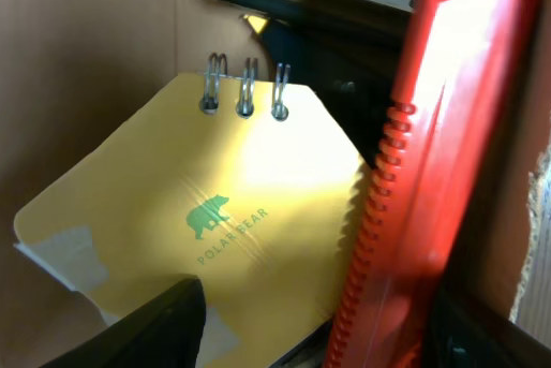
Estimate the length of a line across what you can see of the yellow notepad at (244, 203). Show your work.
Actual size ≈ 7.9 cm
Edges: (115, 314), (337, 125)
Apparent size = √((337 − 115)² + (314 − 125)²) = 292 px
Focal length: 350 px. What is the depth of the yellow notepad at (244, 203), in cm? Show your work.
Depth = focal length × actual size ÷ apparent size = 350 × 7.9 ÷ 292 = 9.5 cm
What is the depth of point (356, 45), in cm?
15.5
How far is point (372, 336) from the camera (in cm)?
8.9
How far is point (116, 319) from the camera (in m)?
0.095
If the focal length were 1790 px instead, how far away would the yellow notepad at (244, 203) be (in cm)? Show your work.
Depth = focal length × actual size ÷ apparent size = 1790 × 7.9 ÷ 292 = 48.4 cm
